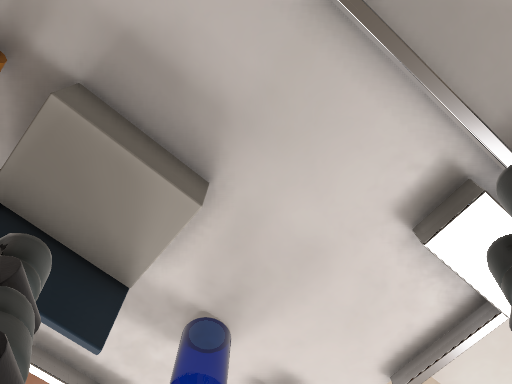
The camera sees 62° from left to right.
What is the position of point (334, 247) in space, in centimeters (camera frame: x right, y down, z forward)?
(8.7, 6.2, 47.3)

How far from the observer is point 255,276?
19.22 inches

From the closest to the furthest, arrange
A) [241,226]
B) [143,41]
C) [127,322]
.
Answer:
[143,41] → [241,226] → [127,322]

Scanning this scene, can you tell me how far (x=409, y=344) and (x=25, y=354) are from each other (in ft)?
1.700

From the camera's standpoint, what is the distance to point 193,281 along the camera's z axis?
491mm

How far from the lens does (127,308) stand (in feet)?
1.662

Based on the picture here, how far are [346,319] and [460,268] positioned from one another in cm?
14.5

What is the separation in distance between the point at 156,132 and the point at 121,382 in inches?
13.39

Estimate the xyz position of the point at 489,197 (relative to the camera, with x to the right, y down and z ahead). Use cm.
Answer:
(22.6, 0.5, 41.1)

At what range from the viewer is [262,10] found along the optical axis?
382mm

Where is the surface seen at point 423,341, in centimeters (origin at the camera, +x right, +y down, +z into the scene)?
(20.6, 18.4, 52.1)

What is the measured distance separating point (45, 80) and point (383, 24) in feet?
1.038

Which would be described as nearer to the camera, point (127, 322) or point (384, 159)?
point (384, 159)

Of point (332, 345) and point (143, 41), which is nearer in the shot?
point (143, 41)

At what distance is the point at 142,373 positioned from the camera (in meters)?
0.545

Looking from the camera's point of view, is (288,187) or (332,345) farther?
(332,345)

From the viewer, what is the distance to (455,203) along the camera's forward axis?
43.1cm

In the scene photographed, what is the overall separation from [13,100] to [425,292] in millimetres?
488

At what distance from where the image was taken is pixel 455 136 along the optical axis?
1.391 ft

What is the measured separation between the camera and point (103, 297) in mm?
390

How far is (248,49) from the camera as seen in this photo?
1.295 ft

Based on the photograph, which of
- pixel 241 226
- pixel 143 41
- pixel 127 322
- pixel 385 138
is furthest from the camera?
pixel 127 322

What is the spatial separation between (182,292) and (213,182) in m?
0.144
